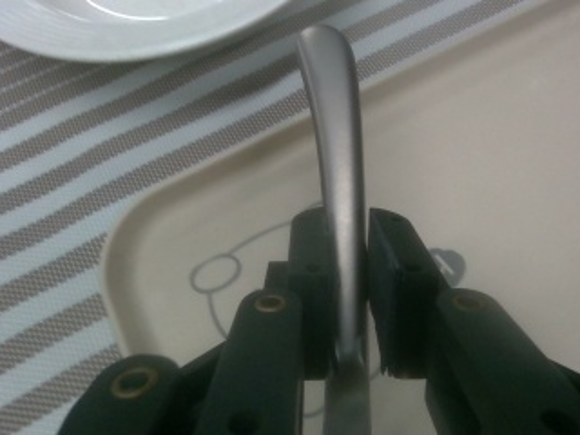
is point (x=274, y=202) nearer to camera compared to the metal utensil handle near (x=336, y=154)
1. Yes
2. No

2. No

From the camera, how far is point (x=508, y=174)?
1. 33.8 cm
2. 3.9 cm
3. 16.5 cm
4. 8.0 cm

3. 16.5 cm

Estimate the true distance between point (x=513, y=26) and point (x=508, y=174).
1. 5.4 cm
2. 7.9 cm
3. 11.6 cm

2. 7.9 cm

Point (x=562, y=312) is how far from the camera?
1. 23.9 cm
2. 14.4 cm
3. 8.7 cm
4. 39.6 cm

2. 14.4 cm

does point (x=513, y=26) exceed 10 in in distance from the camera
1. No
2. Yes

1. No

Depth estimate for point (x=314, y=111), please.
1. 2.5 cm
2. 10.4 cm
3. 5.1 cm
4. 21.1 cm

2. 10.4 cm

